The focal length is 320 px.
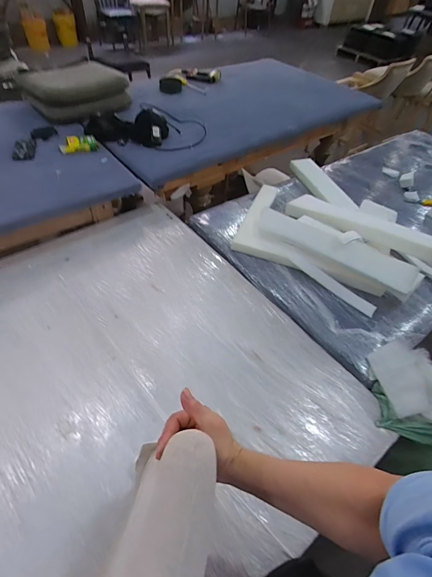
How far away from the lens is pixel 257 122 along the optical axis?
1.56 metres

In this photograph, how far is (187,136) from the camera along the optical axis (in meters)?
1.52

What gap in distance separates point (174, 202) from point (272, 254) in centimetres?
55.8

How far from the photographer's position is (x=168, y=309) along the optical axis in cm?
101.7

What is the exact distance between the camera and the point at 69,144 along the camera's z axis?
1.36m

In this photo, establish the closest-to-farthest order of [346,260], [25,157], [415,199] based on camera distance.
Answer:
[346,260] → [25,157] → [415,199]

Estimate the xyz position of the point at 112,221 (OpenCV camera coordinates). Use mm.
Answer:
(-414, -269, 1300)

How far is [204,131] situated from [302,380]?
1.22 m

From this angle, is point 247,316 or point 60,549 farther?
point 247,316

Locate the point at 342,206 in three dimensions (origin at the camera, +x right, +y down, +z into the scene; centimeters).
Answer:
(56.6, -36.7, 145.1)

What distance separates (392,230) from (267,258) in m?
0.51

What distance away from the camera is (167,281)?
1.09 m

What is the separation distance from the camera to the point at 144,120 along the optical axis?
1464mm

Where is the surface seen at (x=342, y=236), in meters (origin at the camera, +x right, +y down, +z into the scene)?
(0.442, -0.182, 1.133)

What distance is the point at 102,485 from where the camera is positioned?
71.3 centimetres

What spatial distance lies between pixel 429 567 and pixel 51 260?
120.6cm

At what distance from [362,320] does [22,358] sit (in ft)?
3.29

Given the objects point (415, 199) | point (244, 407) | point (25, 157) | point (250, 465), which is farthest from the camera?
point (415, 199)

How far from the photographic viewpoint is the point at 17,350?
87.9cm

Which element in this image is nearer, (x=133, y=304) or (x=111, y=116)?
(x=133, y=304)

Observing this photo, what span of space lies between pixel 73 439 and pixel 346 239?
39.58 inches

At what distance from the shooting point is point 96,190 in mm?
1254
